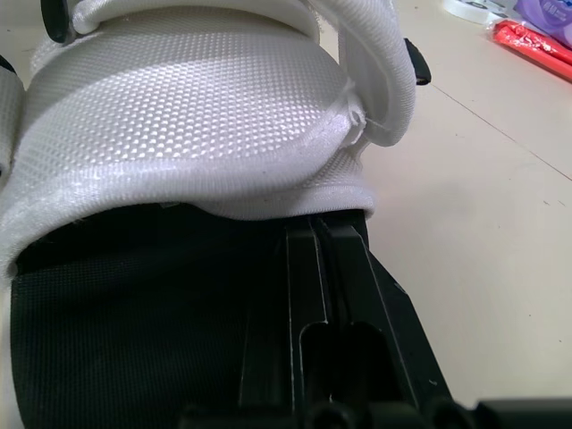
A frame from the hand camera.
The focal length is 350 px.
the arched honeycomb-weave strap at (180, 116) distance from lens (cm):
6.7
straight-line distance the arched honeycomb-weave strap at (180, 116) to the footbed at (108, 312) (cm):
4.7
depth reading for the footbed at (108, 312) (cm):
7.8
